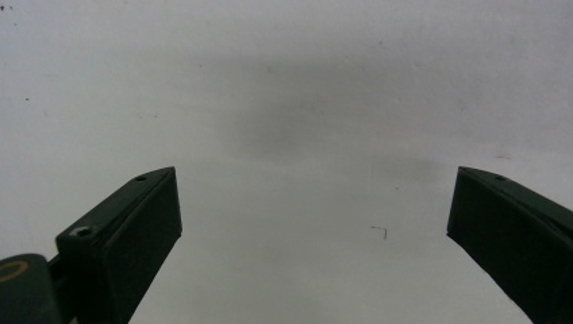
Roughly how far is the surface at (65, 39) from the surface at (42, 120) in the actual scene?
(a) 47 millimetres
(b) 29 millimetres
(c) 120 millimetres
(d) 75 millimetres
a
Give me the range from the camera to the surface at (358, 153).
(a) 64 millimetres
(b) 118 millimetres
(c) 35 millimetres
b
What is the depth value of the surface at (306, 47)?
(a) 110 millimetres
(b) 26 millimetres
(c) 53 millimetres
a
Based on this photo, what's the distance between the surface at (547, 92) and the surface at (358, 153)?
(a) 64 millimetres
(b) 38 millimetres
a
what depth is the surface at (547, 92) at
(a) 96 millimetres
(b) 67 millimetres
a
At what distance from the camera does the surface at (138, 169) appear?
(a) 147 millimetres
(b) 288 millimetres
a
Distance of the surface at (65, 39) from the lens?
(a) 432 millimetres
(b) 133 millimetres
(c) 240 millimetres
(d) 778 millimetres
b
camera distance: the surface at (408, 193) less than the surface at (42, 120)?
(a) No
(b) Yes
b
